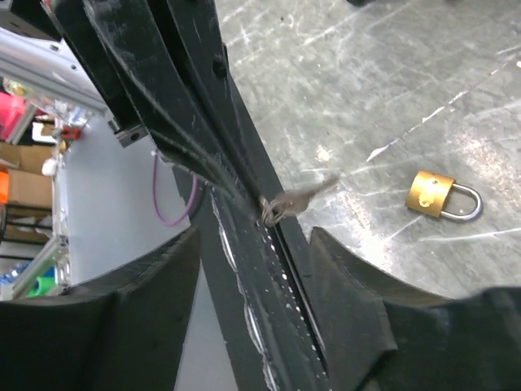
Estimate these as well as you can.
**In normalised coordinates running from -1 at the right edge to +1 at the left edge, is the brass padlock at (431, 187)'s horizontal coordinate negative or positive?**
negative

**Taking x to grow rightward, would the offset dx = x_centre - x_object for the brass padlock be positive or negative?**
negative

